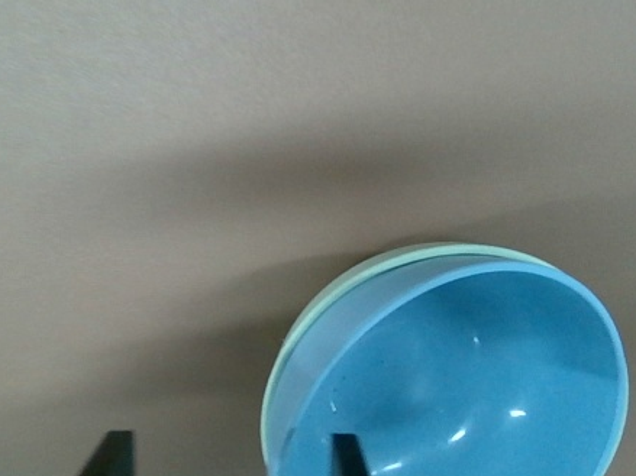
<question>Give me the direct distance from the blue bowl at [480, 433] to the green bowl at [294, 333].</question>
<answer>Around 10.7 cm.</answer>
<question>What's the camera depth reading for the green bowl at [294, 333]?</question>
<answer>Approximately 19.5 cm.</answer>
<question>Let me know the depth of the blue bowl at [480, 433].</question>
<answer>Close to 24.7 cm.</answer>
